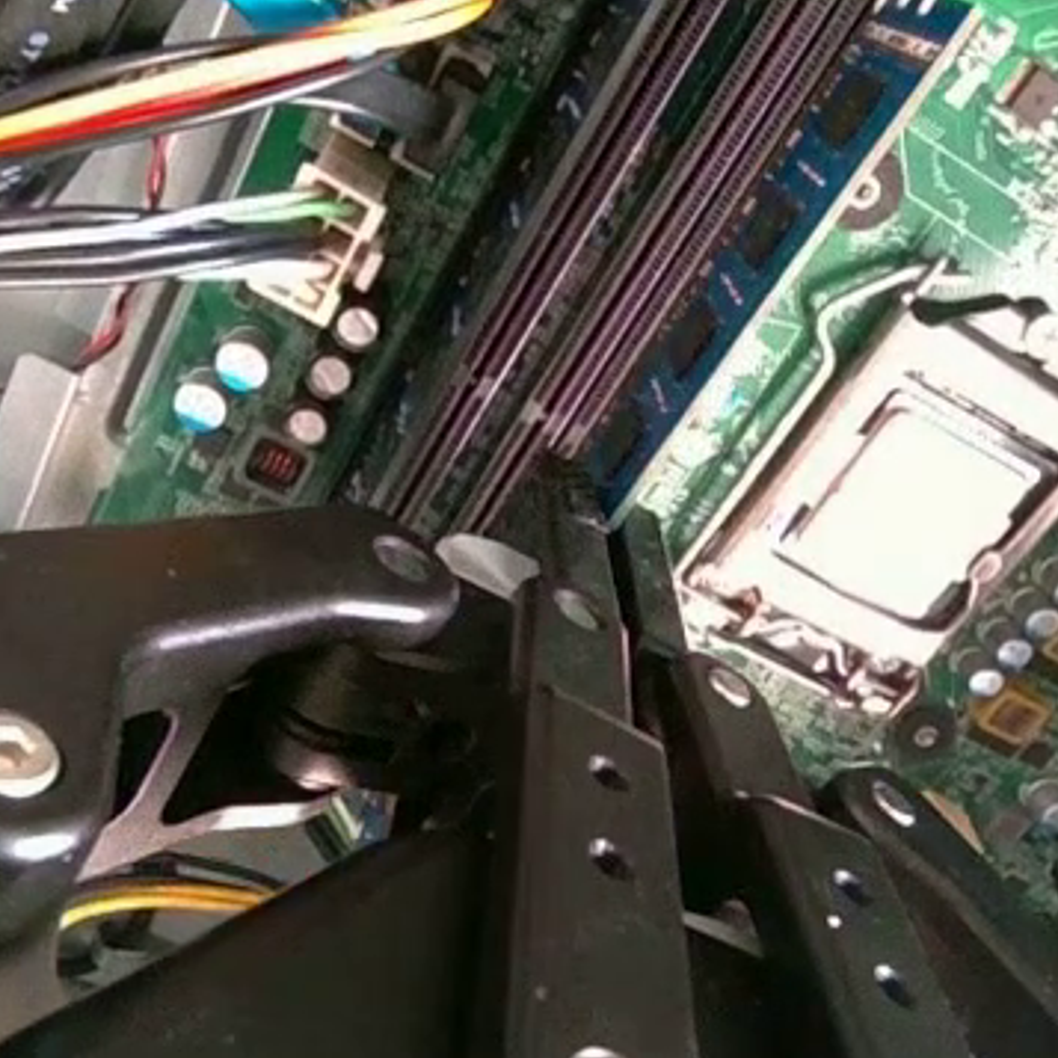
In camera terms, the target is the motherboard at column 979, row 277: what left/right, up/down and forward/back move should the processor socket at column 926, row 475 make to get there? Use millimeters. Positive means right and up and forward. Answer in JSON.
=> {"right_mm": 4, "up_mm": 29, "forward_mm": -13}
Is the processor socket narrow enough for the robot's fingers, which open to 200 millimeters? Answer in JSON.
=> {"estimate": true}
